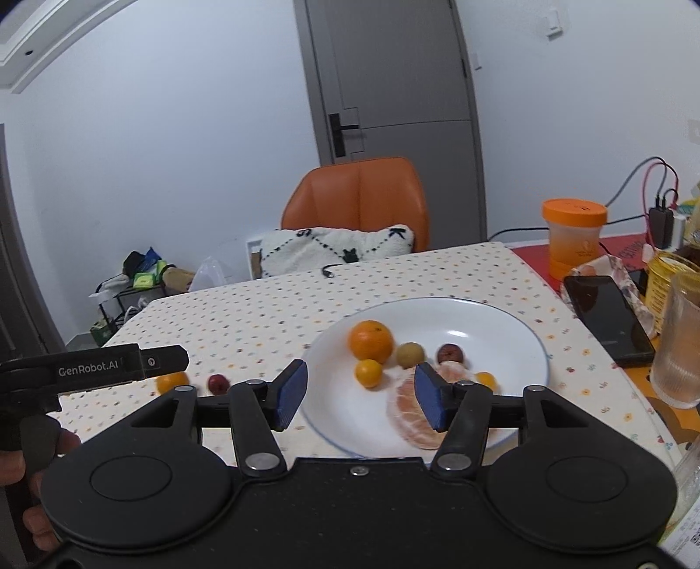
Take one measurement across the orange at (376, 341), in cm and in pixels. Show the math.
Actual size ≈ 4.3 cm
Endpoints: (348, 336), (393, 345)
Size in pixels = √((393 - 348)² + (345 - 336)²) = 46 px
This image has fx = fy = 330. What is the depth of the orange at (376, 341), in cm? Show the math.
Distance from the camera = focal length × actual size / size in pixels = 330 × 4.3 / 46 = 30.8 cm
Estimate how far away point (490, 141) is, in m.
1.47
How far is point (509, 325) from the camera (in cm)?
27.9
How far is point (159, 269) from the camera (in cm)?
167.6
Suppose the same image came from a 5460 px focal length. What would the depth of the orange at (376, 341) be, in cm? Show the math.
Distance from the camera = focal length × actual size / size in pixels = 5460 × 4.3 / 46 = 510.4 cm
